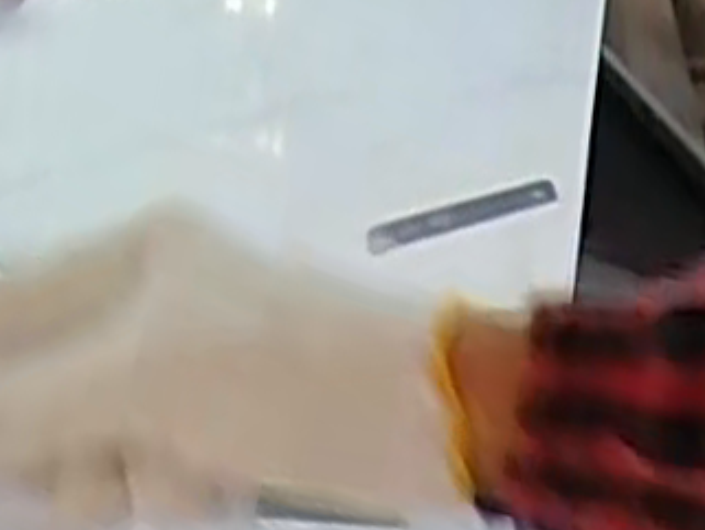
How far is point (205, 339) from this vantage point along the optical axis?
1.198 ft

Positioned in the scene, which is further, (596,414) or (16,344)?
(16,344)

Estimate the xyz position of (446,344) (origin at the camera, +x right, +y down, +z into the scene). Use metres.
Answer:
(0.021, 0.018, 0.361)

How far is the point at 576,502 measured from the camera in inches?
14.35

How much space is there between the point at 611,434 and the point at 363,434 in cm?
5.5

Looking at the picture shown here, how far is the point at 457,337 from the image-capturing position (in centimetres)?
36.4

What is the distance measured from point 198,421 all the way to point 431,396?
0.184 ft

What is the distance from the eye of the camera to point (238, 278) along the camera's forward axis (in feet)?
1.197

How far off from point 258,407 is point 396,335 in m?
0.037

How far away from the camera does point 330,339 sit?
1.176 feet

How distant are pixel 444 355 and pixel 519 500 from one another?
40mm

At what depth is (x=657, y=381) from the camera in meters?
0.353

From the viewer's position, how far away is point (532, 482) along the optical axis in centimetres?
36.3

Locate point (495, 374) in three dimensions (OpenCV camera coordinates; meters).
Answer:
(0.032, 0.024, 0.359)

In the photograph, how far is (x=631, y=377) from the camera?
0.354 meters

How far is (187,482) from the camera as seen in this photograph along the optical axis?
380 mm

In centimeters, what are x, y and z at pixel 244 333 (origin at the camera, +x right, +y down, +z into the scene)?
(-2.4, 1.5, 36.2)

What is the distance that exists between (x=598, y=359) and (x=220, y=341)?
0.277ft
